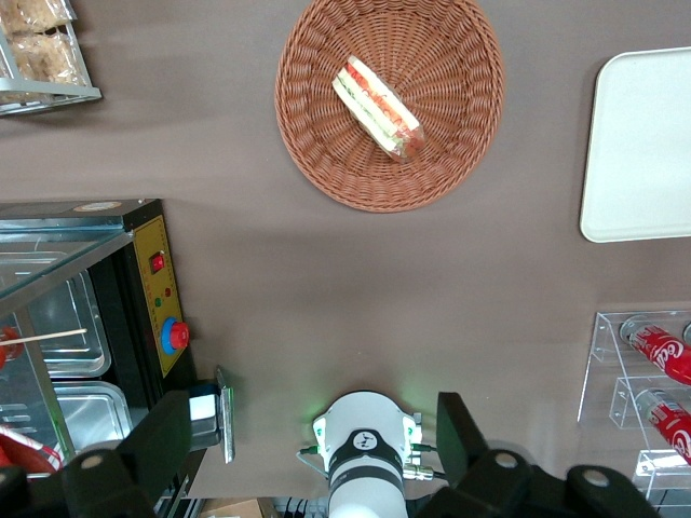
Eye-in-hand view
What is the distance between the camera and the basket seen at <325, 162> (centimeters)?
59.5 cm

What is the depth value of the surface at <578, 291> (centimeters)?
68.5 cm

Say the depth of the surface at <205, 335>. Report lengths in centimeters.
72.6 cm

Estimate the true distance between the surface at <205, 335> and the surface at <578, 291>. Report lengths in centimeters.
63.2 cm

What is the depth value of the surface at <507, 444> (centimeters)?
79.8 cm

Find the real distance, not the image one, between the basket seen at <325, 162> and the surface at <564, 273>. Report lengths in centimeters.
42.1 cm

